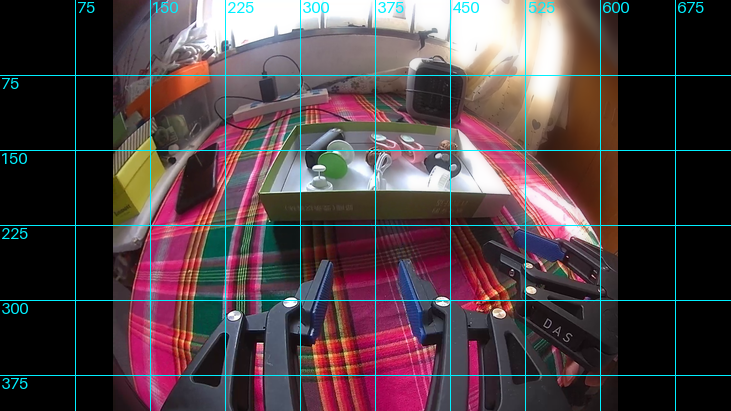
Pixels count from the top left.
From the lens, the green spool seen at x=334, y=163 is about 7.7 inches away.
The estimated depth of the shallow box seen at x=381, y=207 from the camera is 6.4 inches.
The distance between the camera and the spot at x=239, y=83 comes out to 15.5 inches.
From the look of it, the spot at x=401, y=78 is 17.6 inches from the camera.
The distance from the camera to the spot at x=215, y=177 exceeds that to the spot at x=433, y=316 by 5.4 inches.
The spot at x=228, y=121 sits 15.4 inches from the camera.
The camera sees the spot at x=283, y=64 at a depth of 15.9 inches.
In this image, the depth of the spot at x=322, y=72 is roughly 17.9 inches.
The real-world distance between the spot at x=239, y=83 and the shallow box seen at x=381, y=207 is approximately 23.6 inches.
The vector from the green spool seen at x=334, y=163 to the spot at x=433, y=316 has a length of 6.7 inches.
